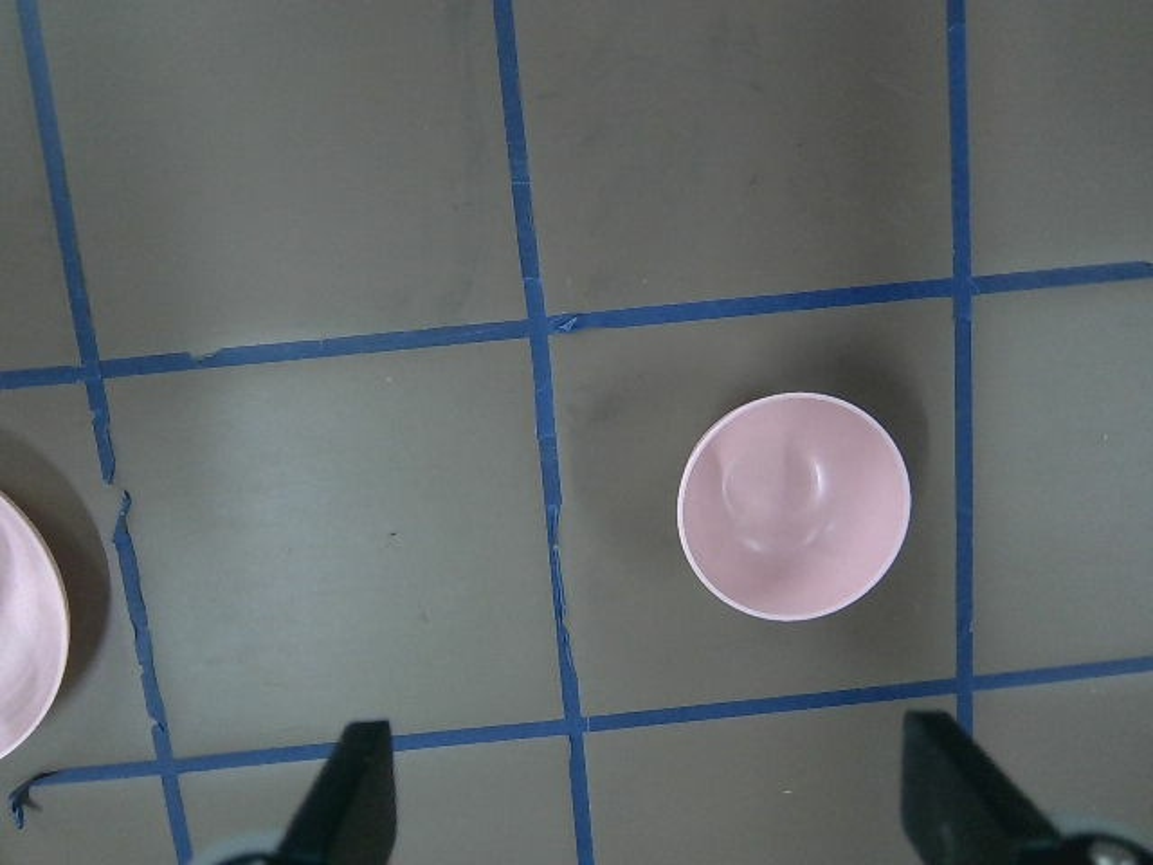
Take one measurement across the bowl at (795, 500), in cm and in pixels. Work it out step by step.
True size ≈ 11.8 cm
Edge pixels: (794, 393), (794, 619)
Size in pixels = 619 - 393 = 226 px
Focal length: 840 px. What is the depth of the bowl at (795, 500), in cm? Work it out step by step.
Depth = focal length · true size / size in pixels = 840 · 11.8 / 226 = 43.9 cm
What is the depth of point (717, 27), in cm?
43.3
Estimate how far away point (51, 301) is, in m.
0.447
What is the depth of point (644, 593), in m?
0.489
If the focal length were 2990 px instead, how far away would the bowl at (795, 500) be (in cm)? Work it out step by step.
Depth = focal length · true size / size in pixels = 2990 · 11.8 / 226 = 156.1 cm
